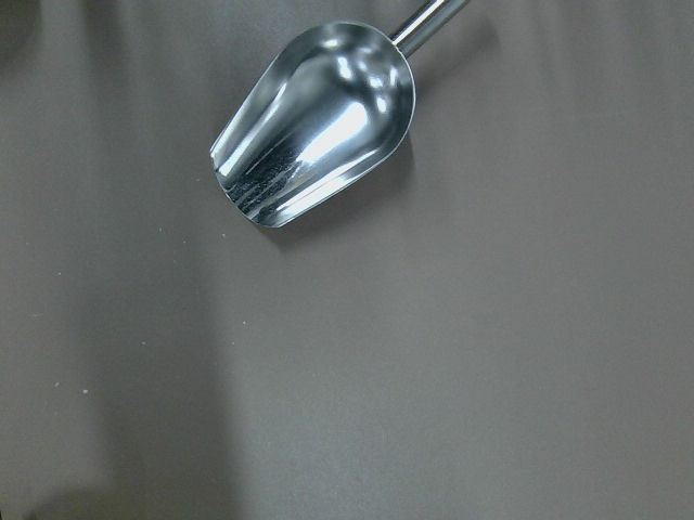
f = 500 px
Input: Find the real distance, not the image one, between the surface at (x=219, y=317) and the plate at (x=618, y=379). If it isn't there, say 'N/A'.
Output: N/A
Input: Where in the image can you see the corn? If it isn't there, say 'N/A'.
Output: N/A
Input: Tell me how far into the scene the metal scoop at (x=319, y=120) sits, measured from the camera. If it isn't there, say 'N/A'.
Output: roughly 32.7 cm
